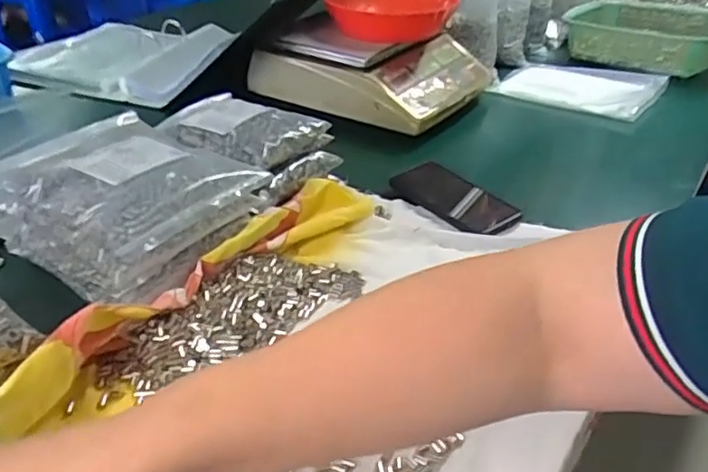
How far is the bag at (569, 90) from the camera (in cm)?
106.3
